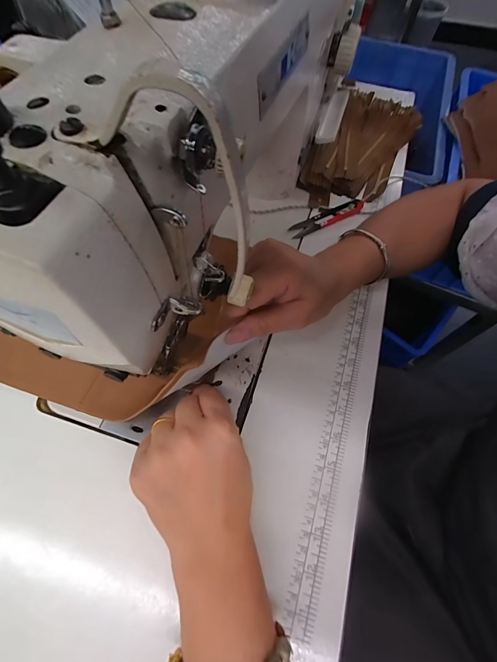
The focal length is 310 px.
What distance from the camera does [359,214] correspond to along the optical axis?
15.66 inches

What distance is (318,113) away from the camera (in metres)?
0.429

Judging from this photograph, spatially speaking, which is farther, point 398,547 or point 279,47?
point 398,547

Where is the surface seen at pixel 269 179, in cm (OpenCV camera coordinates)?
(2.6, -19.0, 38.6)

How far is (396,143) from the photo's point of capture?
0.462 m

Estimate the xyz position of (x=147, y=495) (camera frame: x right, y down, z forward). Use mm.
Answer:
(-65, 106, 199)

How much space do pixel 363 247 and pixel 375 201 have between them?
0.161 metres

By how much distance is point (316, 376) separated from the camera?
12.07 inches

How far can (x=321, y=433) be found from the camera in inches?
11.03

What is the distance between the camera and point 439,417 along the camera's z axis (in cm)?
45.0

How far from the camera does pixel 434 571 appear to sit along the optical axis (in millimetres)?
329

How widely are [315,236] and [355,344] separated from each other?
0.498 feet

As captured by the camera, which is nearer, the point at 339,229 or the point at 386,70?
the point at 339,229

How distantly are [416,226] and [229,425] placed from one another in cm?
27.7

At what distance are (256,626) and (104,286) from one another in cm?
20.7

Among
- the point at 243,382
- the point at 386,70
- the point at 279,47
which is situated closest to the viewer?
the point at 279,47

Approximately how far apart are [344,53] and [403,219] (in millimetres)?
192

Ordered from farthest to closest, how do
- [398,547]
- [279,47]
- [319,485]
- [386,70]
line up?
1. [386,70]
2. [398,547]
3. [319,485]
4. [279,47]

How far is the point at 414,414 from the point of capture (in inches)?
18.50

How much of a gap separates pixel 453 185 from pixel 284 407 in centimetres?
31.4

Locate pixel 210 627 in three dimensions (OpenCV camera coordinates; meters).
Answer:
(-0.022, 0.171, 0.178)

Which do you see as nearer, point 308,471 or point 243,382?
point 308,471

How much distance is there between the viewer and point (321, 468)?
0.267 metres
